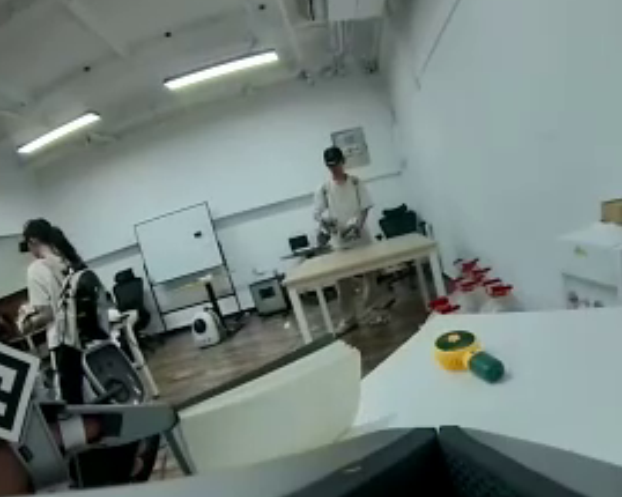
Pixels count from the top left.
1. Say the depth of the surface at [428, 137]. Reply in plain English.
Approximately 3.08 m.
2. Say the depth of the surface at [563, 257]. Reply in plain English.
Approximately 0.80 m.
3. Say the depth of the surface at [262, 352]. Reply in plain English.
Approximately 3.54 m.
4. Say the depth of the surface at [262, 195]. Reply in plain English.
Approximately 5.12 m.
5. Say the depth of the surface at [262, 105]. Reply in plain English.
Approximately 4.96 m.
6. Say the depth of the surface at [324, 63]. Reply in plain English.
Approximately 4.56 m.
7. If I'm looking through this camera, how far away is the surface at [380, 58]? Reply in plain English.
About 4.42 m from the camera.
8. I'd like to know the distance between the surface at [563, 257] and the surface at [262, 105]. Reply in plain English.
Somewhere around 4.84 m.
